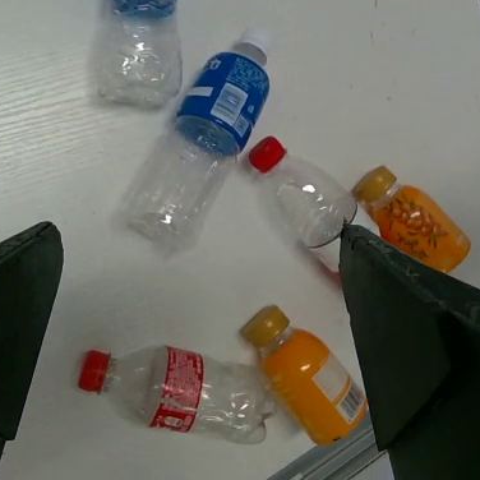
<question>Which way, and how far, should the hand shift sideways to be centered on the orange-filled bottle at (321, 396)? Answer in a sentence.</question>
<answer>The left/right gap between the gripper fingers and the orange-filled bottle at (321, 396) measures 9.3 centimeters right.</answer>
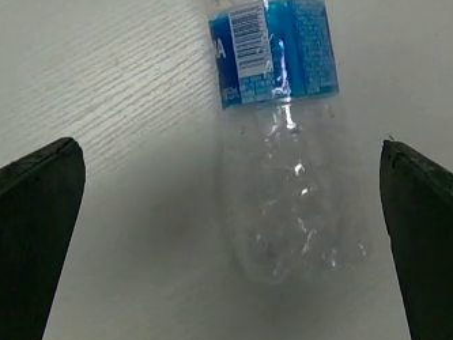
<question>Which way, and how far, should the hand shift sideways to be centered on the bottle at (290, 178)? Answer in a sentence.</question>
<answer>The left/right gap between the gripper fingers and the bottle at (290, 178) measures 2.7 centimeters right.</answer>
